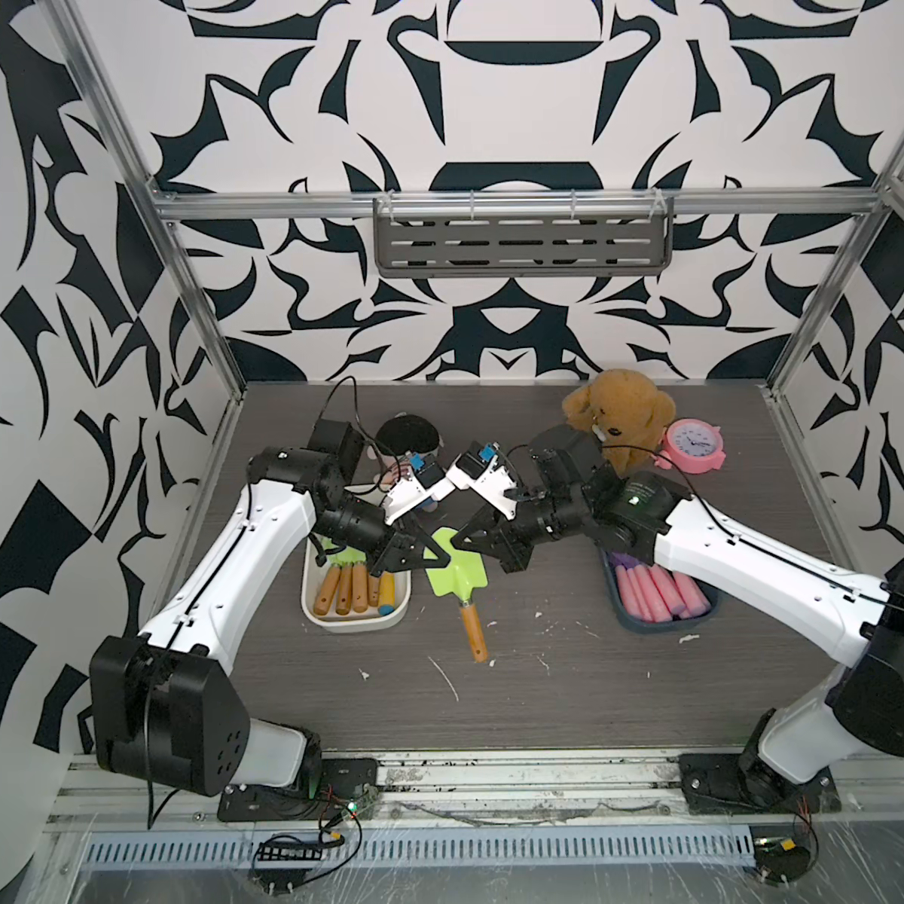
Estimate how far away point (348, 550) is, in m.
0.687
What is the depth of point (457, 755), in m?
0.784
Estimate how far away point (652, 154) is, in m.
0.903
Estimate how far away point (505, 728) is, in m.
0.808
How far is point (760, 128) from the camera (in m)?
0.872
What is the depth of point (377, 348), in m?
1.198
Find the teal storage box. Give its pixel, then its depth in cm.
(680, 624), 87.3 cm
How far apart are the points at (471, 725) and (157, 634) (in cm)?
51.2
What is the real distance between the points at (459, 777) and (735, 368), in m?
0.970
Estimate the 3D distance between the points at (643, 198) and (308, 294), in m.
0.634
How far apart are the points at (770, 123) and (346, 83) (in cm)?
63.5
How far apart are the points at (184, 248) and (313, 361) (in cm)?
31.7
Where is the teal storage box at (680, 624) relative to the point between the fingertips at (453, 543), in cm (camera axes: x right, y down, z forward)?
33.9, 15.1, 15.5
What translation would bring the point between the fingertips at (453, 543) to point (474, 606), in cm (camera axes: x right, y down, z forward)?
2.7, 8.7, 2.9
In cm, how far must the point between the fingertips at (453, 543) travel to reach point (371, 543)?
10.6
